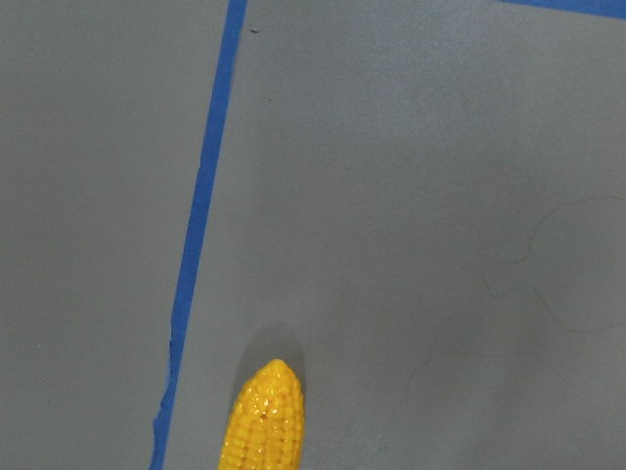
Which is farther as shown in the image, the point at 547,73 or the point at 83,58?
the point at 83,58

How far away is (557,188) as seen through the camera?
9.14 inches

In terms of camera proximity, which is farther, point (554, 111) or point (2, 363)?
point (2, 363)

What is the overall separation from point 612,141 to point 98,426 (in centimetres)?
31.9

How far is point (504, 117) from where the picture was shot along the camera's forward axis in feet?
0.77

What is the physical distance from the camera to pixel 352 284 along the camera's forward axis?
0.24m

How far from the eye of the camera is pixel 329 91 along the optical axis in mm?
240

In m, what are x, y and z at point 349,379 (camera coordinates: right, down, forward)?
(0.020, 0.079, 0.244)

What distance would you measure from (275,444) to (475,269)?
0.13m

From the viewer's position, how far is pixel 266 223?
24.6 cm

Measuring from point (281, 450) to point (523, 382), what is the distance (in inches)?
5.13

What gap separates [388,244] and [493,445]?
120 millimetres

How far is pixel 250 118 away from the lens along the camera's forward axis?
245 mm

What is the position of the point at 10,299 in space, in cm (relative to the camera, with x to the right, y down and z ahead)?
(-17.6, 3.8, 26.1)

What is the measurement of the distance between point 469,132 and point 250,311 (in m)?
0.15

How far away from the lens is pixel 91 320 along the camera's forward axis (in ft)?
0.84

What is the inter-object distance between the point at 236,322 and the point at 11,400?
144 mm

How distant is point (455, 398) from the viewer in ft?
0.79

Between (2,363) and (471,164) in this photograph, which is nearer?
(471,164)

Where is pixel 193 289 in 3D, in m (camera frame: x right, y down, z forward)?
(-0.067, 0.031, 0.250)

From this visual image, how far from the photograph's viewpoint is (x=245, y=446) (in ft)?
0.70
